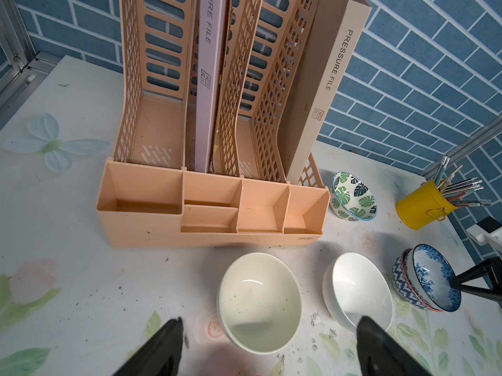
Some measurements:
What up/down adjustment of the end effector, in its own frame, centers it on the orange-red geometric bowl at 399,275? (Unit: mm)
down 226

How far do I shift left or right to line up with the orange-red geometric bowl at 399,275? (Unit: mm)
right 253

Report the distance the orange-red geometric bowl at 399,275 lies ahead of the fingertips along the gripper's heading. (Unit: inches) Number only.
9.5

